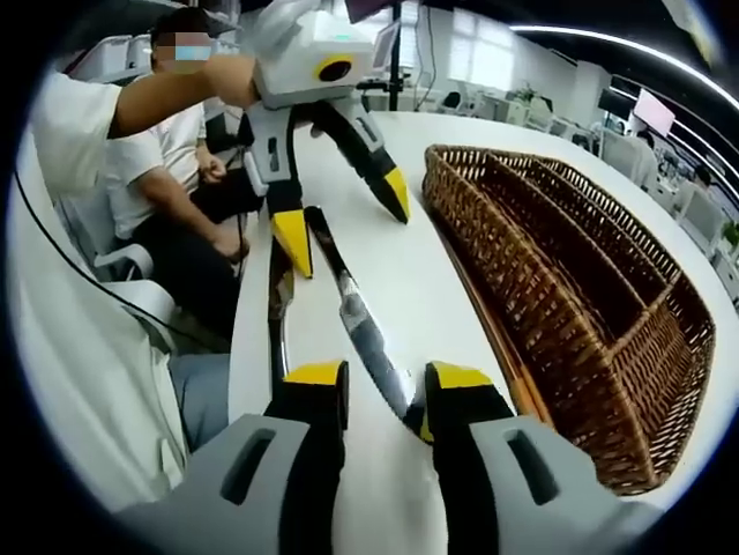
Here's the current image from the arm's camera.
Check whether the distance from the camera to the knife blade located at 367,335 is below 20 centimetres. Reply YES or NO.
YES.
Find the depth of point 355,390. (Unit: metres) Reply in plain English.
Looking through the camera, point 355,390 is about 0.122 metres away.
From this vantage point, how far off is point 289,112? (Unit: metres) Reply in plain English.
The distance from the camera to point 289,112 is 0.146 metres.
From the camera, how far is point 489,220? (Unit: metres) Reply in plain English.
The estimated depth of point 489,220 from the camera is 0.165 metres.
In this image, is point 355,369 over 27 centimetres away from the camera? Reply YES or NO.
NO.
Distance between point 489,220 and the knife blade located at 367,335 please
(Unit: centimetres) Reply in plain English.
The distance of point 489,220 from the knife blade located at 367,335 is about 11.7 centimetres.
